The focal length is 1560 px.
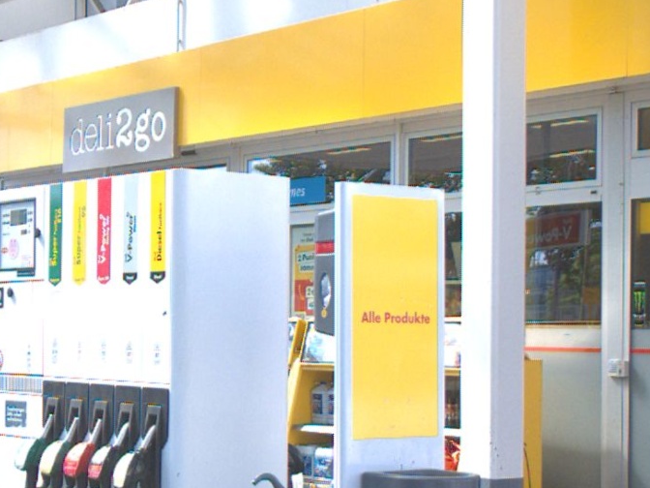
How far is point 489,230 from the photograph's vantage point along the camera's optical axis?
10.2m

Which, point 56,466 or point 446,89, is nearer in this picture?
point 56,466

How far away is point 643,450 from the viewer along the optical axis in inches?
413

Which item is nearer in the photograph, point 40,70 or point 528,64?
point 528,64

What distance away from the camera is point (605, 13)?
1039 cm

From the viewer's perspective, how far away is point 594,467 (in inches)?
426

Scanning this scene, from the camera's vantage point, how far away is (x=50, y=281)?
588 cm

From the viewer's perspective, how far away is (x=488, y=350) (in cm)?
1014

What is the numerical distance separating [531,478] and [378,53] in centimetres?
327

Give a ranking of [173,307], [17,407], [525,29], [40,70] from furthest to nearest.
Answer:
[40,70], [525,29], [17,407], [173,307]

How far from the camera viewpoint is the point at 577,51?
10554mm

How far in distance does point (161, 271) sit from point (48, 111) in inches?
406

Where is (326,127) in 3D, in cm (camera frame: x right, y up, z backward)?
(0, 87, -1233)

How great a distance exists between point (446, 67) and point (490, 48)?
1195 mm

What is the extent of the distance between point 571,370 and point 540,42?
2.12 meters

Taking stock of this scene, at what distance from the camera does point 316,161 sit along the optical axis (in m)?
15.0

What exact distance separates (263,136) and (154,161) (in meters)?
1.42

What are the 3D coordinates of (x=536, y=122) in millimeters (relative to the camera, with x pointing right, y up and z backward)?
(1452, 798, -11192)

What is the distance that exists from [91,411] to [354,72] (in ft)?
22.5

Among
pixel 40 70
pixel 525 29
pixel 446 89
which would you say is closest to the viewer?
pixel 525 29

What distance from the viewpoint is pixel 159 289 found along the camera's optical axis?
5.34 metres

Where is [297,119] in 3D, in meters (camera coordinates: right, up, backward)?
(-0.22, 0.95, -12.63)

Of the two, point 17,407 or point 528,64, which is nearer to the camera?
point 17,407
